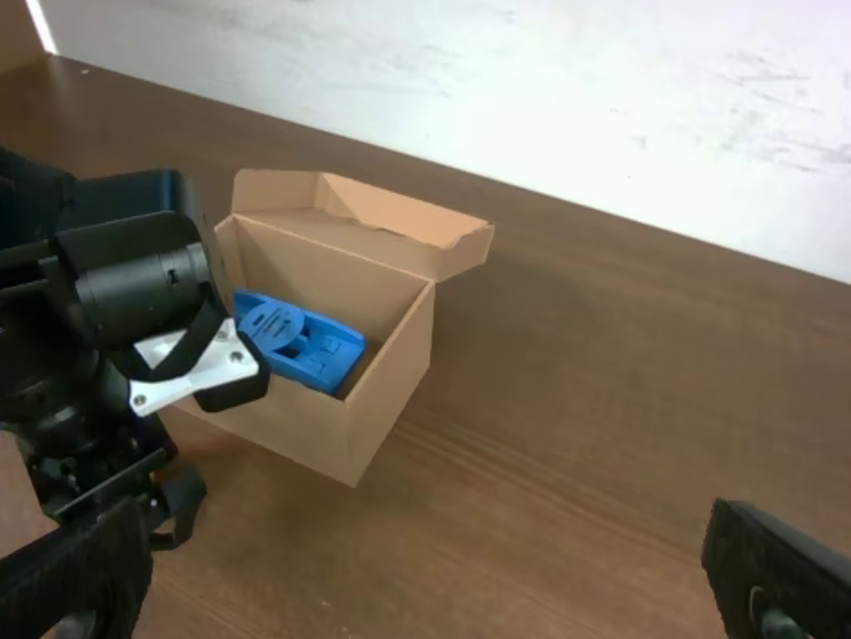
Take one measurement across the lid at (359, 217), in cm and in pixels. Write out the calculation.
True size: about 23.8 cm
Endpoints: (237, 179), (485, 258)
Apparent size = sqrt((485 - 237)^2 + (258 - 179)^2) = 260 px
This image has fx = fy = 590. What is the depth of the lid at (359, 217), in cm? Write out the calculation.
Distance = focal length * true size / apparent size = 590 * 23.8 / 260 = 54.0 cm
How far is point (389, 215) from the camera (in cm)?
59.2
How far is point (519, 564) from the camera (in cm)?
39.5
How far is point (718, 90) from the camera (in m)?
0.594
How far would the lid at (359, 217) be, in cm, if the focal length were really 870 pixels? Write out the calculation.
Distance = focal length * true size / apparent size = 870 * 23.8 / 260 = 79.6 cm
